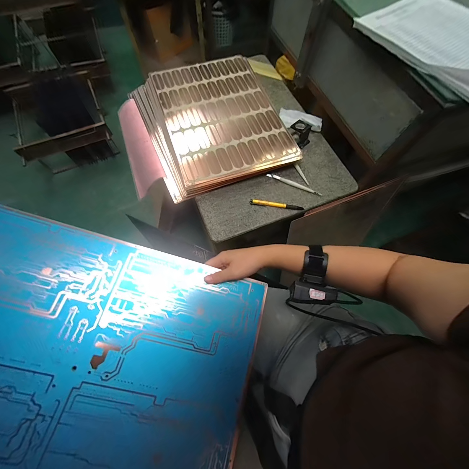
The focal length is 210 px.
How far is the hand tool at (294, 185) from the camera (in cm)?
55.5
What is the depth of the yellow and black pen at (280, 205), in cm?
53.4
